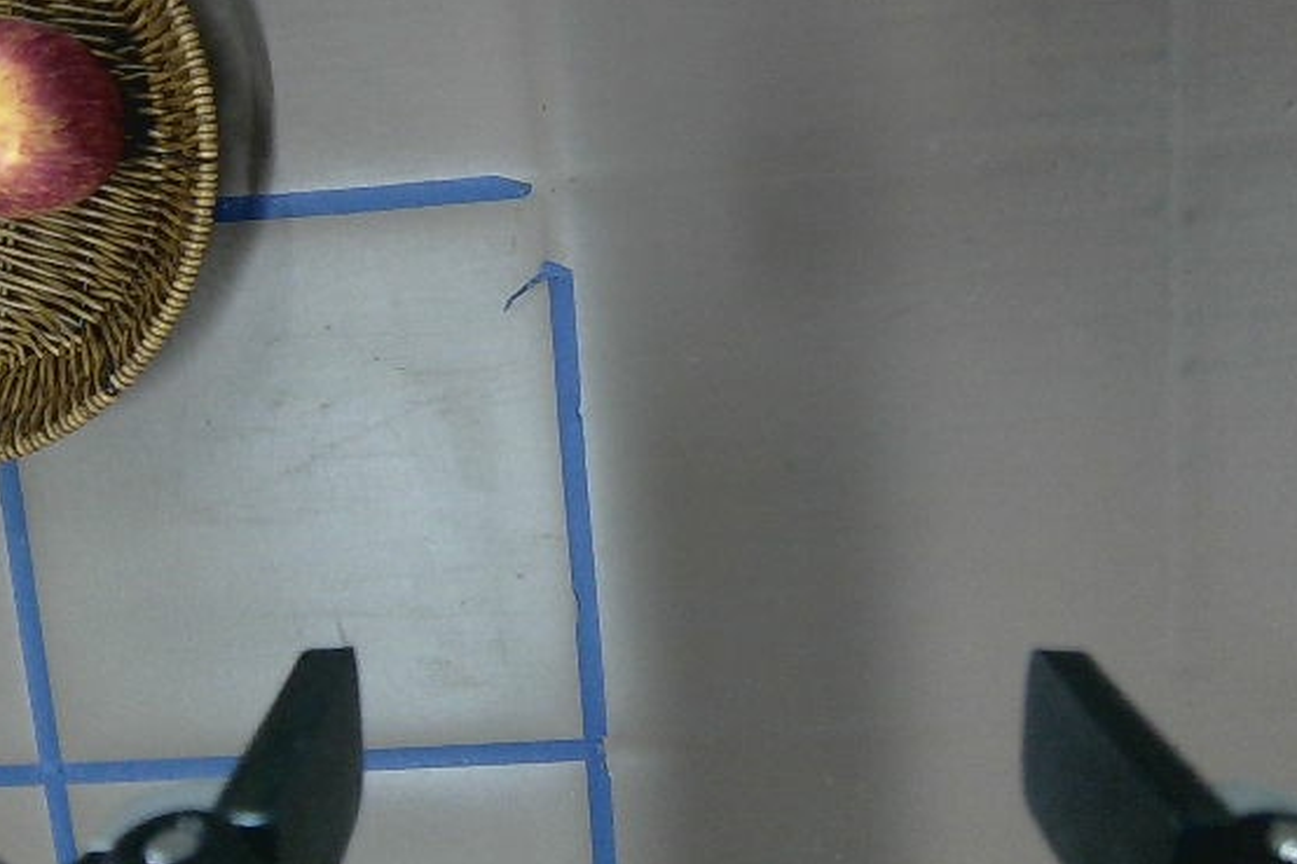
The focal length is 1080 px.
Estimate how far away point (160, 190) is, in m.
0.415
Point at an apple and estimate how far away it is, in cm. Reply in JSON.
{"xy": [8, 111], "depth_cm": 36.8}
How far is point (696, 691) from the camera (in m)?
0.446
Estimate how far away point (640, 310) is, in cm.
42.7
